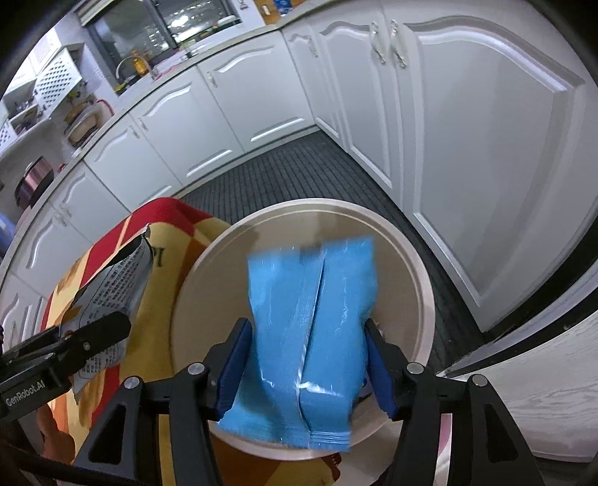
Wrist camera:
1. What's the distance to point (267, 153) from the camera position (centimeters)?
129.6
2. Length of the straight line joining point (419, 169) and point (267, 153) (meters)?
1.064
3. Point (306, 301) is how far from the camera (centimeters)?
10.9
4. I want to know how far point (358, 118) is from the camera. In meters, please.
0.648
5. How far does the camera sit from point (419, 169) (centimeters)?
47.7
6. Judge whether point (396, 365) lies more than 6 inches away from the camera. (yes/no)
no
